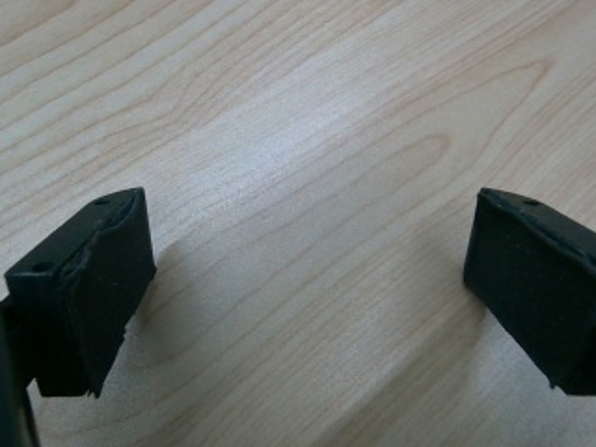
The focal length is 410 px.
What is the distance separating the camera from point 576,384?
69mm

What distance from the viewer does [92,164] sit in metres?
0.112

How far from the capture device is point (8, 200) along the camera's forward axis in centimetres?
10.7

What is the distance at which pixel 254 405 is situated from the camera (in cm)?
9.1

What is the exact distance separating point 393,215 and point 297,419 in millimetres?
57

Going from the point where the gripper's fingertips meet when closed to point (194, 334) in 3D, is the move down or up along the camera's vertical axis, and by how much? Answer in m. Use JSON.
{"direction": "down", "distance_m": 0.025}

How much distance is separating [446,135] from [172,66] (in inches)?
3.45

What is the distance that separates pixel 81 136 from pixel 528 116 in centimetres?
13.4

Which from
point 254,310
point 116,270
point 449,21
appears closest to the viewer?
point 116,270

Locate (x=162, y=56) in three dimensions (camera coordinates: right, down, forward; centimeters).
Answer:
(-4.4, -5.4, 12.9)

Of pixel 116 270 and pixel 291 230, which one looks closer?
pixel 116 270

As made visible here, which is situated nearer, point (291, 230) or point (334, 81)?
point (291, 230)

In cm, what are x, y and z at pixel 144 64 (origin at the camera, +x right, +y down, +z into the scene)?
(-4.9, -5.1, 12.8)

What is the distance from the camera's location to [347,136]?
120 mm

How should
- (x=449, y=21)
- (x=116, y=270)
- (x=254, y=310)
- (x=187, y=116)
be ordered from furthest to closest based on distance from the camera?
1. (x=449, y=21)
2. (x=187, y=116)
3. (x=254, y=310)
4. (x=116, y=270)

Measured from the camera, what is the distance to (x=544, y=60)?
13.5 cm

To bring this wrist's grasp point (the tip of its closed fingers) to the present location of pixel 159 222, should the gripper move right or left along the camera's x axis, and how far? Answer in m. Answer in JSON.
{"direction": "left", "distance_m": 0.042}

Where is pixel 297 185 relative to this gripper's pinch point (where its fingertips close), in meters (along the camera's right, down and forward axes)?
(-0.006, -0.013, 0.001)

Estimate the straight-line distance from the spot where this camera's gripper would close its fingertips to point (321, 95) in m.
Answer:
0.044

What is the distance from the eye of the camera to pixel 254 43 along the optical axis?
133 mm

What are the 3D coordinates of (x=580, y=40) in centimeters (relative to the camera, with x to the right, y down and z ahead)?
(9.5, -6.2, 13.9)

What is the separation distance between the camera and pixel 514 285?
81mm

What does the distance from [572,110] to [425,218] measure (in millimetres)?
63

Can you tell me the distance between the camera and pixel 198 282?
0.101 metres

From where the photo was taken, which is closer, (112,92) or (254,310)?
(254,310)

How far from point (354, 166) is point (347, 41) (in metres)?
0.048

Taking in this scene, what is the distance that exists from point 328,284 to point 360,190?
2.8 centimetres
